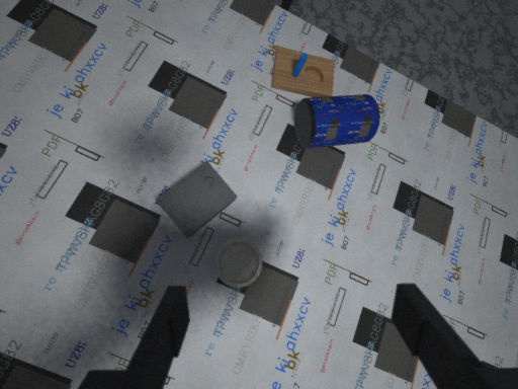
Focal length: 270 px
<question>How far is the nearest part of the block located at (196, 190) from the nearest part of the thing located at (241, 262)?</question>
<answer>4 centimeters</answer>
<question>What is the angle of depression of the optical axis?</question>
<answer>75 degrees</answer>
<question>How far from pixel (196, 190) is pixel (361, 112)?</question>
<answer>26 centimeters</answer>
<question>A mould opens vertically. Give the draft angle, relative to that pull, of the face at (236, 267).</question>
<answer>90 degrees</answer>
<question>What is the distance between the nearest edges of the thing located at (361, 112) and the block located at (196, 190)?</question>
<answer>13 centimeters</answer>
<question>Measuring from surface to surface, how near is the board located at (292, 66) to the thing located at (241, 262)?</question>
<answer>25 centimeters</answer>
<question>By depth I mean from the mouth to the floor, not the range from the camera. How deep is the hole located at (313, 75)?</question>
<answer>1 centimeter</answer>
